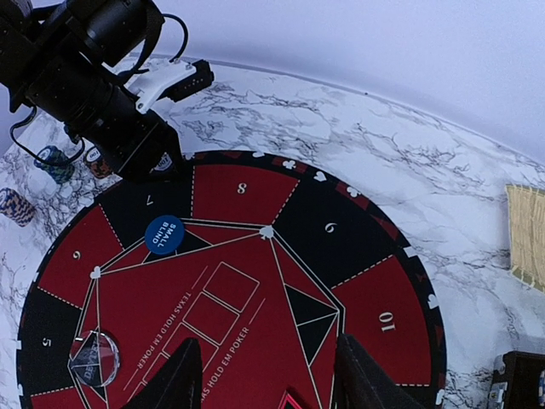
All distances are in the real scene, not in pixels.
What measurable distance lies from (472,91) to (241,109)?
354mm

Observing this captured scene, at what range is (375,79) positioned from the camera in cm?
41.9

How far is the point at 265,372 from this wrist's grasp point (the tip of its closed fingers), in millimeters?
170

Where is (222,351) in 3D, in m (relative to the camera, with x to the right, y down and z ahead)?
(-0.039, 0.137, 0.245)

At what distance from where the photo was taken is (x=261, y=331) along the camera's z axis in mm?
253

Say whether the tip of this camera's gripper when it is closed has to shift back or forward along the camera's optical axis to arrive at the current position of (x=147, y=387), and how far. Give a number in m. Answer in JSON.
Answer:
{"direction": "back", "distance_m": 0.032}

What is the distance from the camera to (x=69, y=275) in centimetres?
29.5

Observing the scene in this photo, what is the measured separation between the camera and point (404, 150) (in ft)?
1.176

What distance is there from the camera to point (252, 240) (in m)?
0.305

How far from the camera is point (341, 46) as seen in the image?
401 millimetres

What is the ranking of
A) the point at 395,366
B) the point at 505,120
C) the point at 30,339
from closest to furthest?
the point at 395,366 → the point at 30,339 → the point at 505,120

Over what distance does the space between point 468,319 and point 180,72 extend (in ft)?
1.261

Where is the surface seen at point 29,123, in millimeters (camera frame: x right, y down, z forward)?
(-531, -177, 497)

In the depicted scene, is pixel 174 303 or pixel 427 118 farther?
pixel 427 118

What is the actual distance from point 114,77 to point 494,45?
449 millimetres

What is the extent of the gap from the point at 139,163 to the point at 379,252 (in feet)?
0.825

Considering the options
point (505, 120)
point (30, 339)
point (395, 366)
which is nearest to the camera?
point (395, 366)

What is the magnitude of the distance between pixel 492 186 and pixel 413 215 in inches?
5.69

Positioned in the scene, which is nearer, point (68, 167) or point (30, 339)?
point (30, 339)

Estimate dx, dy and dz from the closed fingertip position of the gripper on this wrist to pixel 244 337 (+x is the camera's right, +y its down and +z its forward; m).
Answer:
(-0.020, 0.072, 0.157)

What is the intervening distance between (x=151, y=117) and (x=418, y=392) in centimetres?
35.4

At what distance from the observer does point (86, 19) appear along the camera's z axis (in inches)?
6.26

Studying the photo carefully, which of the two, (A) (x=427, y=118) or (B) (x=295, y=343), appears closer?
(B) (x=295, y=343)

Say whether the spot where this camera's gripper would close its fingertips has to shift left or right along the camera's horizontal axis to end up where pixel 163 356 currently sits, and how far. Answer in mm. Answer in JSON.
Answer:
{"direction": "left", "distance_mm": 98}

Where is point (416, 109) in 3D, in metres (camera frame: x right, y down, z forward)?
(0.239, -0.146, 0.406)

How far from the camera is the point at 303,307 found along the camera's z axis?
263 millimetres

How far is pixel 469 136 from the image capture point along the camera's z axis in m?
0.366
